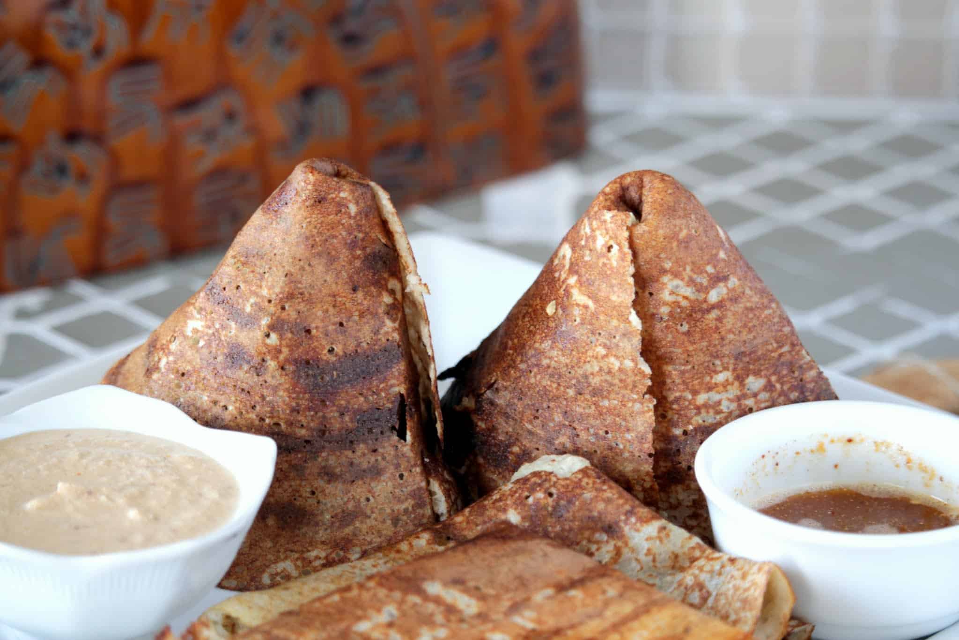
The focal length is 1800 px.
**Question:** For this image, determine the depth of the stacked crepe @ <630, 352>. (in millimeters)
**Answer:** 594 mm

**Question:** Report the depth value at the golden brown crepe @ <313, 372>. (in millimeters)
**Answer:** 588 mm

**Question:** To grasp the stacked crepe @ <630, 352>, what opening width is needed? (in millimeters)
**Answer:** 120 mm

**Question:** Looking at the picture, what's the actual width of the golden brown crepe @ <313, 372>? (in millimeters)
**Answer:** 130 mm

